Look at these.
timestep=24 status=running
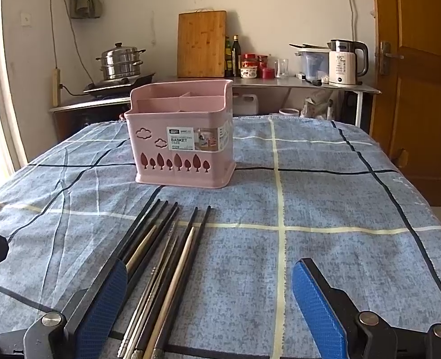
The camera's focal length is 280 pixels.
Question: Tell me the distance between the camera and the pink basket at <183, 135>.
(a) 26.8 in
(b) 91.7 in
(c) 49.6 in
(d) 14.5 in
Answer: d

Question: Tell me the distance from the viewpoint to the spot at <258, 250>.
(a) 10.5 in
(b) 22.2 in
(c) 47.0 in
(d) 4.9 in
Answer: a

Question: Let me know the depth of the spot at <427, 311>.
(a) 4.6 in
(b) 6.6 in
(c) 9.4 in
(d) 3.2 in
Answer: b

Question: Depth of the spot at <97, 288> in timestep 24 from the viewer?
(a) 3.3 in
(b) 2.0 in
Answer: a

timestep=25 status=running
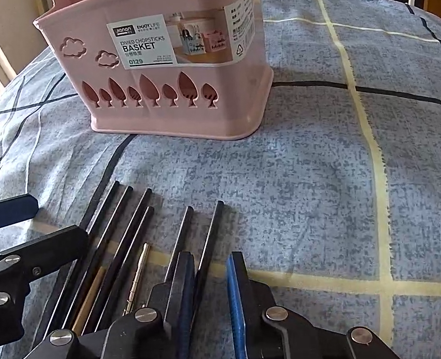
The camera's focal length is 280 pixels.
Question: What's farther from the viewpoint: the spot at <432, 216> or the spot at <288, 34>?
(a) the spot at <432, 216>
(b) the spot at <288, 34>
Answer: b

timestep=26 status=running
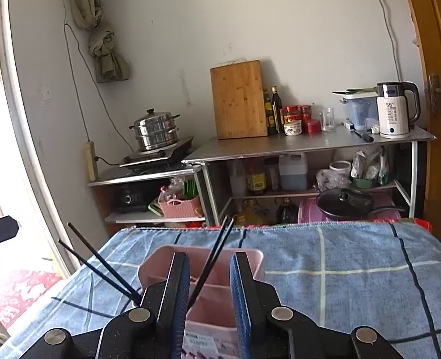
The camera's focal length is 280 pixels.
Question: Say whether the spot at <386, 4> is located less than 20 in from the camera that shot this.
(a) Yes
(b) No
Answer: b

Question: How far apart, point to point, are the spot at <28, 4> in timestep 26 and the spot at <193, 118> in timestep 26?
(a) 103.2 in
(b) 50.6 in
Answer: b

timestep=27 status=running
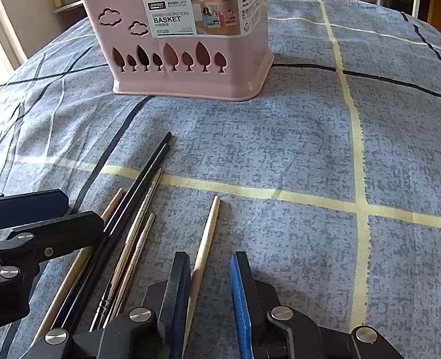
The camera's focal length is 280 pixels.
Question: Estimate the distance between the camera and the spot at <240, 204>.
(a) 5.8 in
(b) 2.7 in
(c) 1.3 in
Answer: a

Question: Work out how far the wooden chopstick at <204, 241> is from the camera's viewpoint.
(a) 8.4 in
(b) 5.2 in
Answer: b

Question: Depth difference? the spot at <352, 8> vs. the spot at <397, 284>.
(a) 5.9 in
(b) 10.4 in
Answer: b

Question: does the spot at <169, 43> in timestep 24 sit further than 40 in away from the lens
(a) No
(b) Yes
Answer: b

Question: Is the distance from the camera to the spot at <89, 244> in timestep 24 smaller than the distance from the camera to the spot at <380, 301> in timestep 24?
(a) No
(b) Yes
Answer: a

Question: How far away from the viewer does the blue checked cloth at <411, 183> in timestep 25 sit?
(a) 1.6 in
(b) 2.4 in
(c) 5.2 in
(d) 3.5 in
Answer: c

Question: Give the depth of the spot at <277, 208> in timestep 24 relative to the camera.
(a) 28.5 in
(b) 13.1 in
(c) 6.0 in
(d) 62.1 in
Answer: b

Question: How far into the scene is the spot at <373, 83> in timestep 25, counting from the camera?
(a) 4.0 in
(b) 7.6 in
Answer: b

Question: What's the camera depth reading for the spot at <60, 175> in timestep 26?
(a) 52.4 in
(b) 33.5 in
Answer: a

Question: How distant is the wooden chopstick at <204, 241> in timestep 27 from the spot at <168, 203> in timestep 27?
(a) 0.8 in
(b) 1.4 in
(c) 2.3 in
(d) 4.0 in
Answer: b

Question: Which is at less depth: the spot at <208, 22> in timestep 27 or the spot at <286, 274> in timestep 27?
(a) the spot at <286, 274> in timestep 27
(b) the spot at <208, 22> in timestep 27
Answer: a

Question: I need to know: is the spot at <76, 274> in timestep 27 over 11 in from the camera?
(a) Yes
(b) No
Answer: b

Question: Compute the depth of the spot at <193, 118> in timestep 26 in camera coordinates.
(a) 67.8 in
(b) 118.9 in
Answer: a

